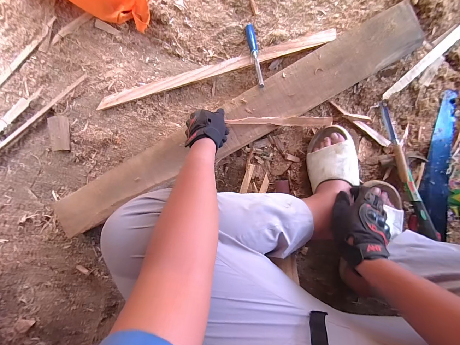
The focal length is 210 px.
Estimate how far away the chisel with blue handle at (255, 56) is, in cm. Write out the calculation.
Opposite edges: (249, 24), (259, 87)
Physical size ≈ 18.1 cm
Size in pixels = √((259 − 249)² + (87 − 24)²) = 64 px
Depth = focal length × physical size ÷ size in pixels = 210 × 18.1 ÷ 64 = 59.4 cm
